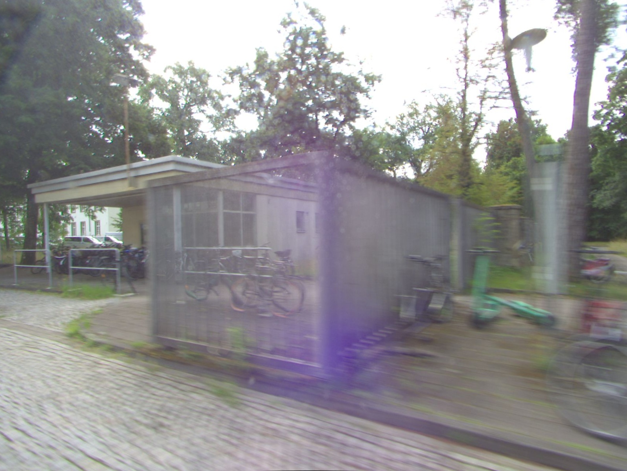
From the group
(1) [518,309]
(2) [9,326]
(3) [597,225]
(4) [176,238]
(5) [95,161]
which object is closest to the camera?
(4) [176,238]

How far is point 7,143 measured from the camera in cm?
1691

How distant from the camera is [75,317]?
7.21 m

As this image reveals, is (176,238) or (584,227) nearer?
(176,238)

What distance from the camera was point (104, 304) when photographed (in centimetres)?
834

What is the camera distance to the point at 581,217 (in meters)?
8.71

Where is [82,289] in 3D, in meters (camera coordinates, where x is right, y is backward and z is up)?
(-6.37, -10.51, -1.42)

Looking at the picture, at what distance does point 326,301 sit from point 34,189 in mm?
20199

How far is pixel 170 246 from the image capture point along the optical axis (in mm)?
4842

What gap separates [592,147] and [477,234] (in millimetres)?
3192

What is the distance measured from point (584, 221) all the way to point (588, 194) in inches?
24.1

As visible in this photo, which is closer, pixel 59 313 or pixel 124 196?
pixel 59 313

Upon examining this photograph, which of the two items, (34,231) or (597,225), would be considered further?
(597,225)

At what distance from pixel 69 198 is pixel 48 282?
4.73 m

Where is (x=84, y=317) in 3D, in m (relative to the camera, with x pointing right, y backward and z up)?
(-4.17, -6.91, -1.43)

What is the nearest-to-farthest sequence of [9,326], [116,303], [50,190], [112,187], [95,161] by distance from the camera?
[9,326]
[116,303]
[112,187]
[50,190]
[95,161]

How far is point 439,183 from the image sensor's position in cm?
2803

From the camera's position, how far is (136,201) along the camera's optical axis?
1794 cm

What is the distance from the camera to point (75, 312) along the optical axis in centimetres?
757

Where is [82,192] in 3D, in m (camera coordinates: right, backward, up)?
(-9.10, -15.03, 1.60)

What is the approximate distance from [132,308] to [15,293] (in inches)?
247

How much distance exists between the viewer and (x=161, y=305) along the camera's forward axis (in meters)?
5.16

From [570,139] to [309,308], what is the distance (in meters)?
7.11
